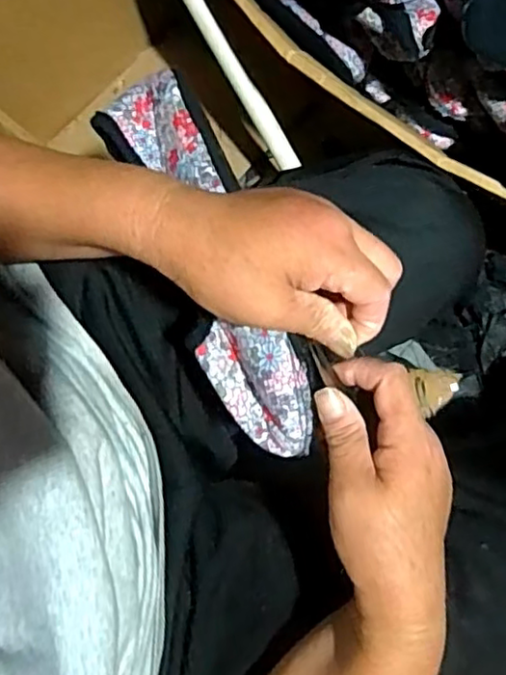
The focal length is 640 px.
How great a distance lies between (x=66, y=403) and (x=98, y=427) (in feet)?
0.072

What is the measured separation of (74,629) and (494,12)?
0.483 m

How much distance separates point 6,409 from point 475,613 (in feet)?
0.890

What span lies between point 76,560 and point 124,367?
128mm

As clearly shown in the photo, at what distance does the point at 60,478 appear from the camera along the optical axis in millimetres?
347

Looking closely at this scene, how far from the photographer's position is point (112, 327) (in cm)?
44.7

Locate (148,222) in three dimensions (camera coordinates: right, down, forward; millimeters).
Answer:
(-47, -59, 320)

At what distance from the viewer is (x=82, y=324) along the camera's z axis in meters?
0.443

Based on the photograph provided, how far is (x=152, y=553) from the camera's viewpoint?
1.334 ft

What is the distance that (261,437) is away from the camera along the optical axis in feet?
1.266

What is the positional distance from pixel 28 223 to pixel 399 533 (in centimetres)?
23.9

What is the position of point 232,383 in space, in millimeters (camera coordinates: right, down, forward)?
(-7, 23, 386)

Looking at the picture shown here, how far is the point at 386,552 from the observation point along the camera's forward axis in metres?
0.328

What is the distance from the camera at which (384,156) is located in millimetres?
501

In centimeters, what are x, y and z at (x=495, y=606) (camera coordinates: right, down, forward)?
(14.2, 15.0, 37.1)

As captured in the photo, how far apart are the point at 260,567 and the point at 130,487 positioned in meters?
0.097

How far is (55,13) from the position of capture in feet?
2.462

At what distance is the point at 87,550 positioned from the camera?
0.355 meters
